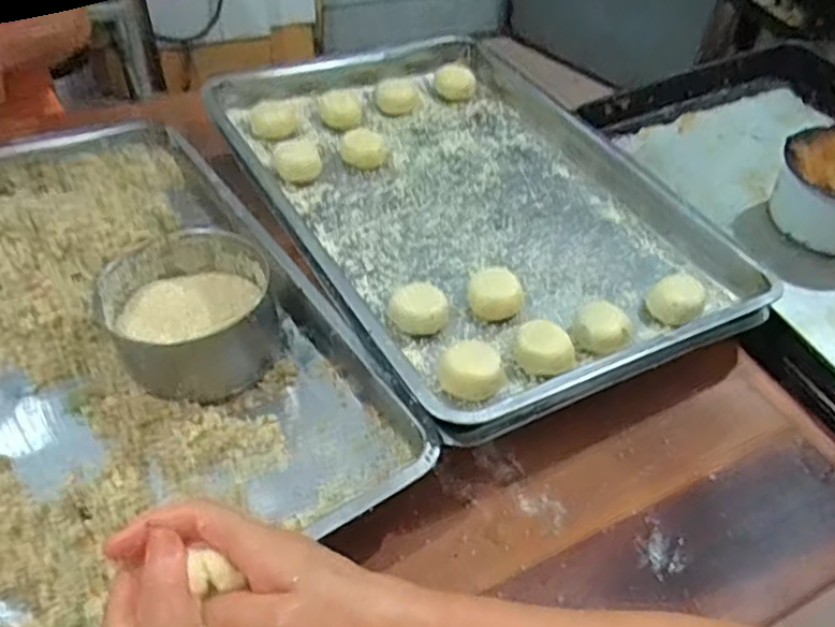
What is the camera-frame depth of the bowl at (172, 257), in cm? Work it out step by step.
Edges: (95, 315), (280, 315)
True size across the view ≈ 16.1 cm
Size in the image = 280 − 95 = 185 px
Focal length ≈ 690 px
Distance = focal length × true size ÷ size in the image = 690 × 16.1 ÷ 185 = 60.0 cm
